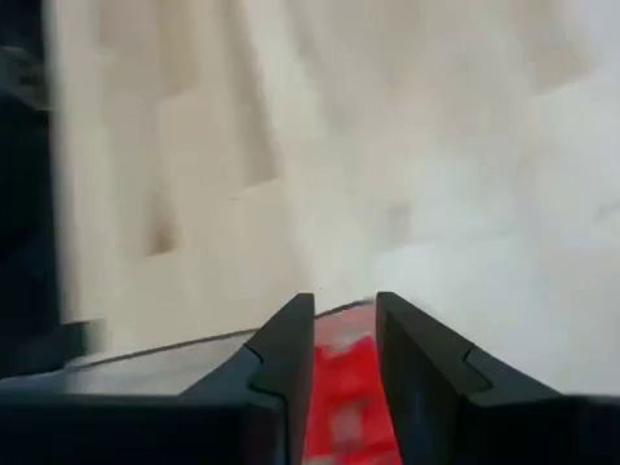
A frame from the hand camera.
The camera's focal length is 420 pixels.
**Question:** Compute the norm of the vector from pixel (247, 75) to the red block @ (342, 375). (in inches) Answer in a sentence.
**Answer:** It's about 9.7 inches.

**Question:** which one is more distant the red block @ (342, 375) or pixel (7, 262)
Answer in a sentence.
**Answer:** I think pixel (7, 262).

**Question:** If I drew a straight line from pixel (535, 182) to pixel (501, 147), how long would it be (inches)? Answer in a sentence.
**Answer:** It comes to 1.3 inches.

**Question:** Report the depth value at pixel (535, 182). (in inches) Tell me briefly.
**Answer:** 11.0 inches from the camera.

**Question:** Under 5.6 inches from the camera, pixel (500, 49)? True or false?
**Answer:** False

